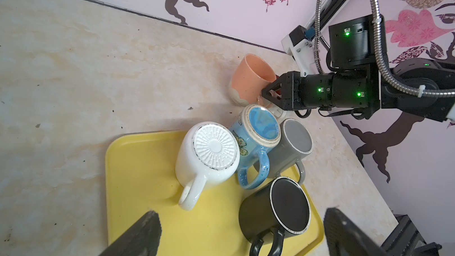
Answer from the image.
Would a line sliding down from the top of the photo reach the small black mug @ (274,211) before the blue mug @ (256,131)?
Answer:
No
If the picture were mirrored horizontally, on which side of the white mug @ (209,153) would the grey mug @ (295,146) show up, right or left?
Answer:
Left
If the photo is rotated 90 degrees clockwise, which ends up farther right: the grey mug @ (295,146) or the small black mug @ (274,211)?
Answer:
The grey mug
Suppose a caption reads 'the grey mug @ (295,146) appears on the right side of the white mug @ (209,153)'. Is the caption correct?
Answer:
Yes
